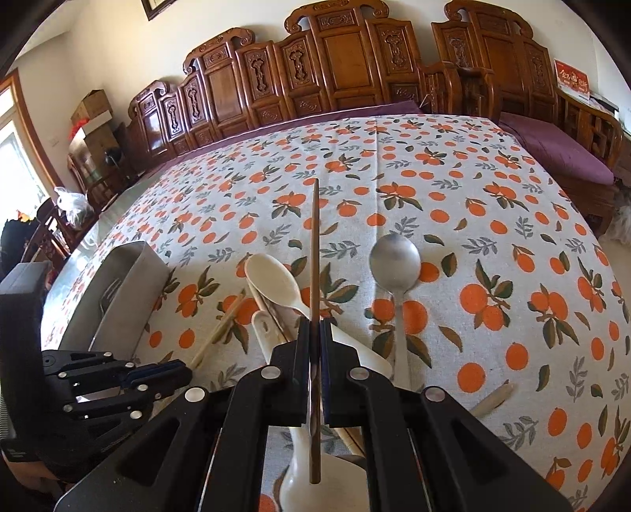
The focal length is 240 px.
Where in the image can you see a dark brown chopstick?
(314, 252)

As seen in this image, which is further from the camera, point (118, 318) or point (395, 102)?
point (395, 102)

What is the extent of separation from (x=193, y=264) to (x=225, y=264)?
0.06 metres

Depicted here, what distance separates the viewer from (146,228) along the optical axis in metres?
0.41

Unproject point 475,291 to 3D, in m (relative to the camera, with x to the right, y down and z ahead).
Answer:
(0.128, 0.020, 0.162)

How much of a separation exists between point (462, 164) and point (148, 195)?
77.4 centimetres

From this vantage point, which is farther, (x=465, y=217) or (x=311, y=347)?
(x=465, y=217)

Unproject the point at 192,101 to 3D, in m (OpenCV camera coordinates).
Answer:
(-0.768, -1.041, 1.127)

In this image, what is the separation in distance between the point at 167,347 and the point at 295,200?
0.23m

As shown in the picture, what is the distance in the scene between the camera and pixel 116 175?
4.342 ft

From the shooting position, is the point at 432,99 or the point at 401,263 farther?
the point at 432,99

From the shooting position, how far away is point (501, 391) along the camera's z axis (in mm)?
108

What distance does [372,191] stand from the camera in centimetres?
27.9

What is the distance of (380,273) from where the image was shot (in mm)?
191

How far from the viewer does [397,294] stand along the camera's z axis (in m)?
0.18

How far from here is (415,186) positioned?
0.879ft

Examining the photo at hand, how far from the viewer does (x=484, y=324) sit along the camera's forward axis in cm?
14.2

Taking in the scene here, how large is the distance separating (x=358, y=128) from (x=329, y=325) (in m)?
0.47
